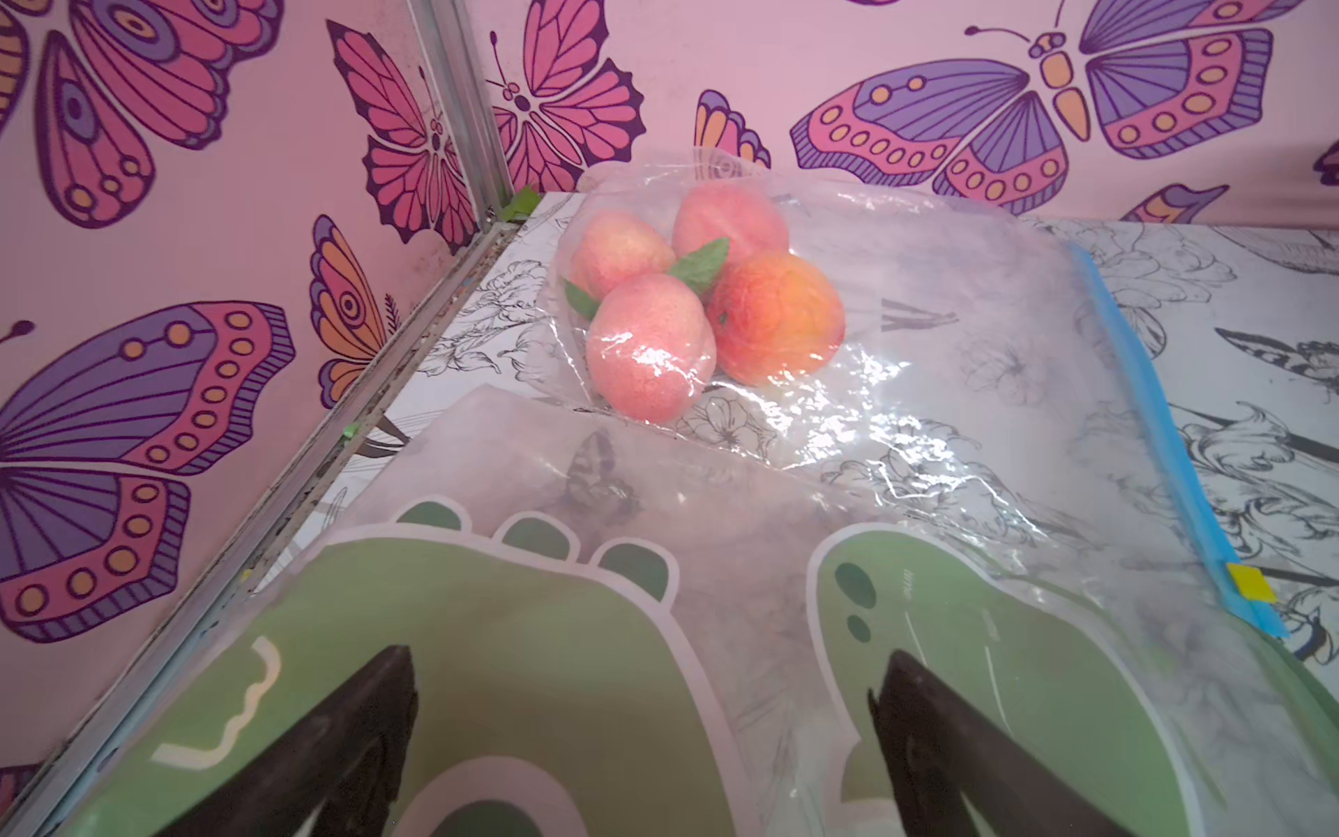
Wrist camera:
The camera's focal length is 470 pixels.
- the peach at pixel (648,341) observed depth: 219 millimeters
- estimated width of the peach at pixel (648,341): 64 millimeters
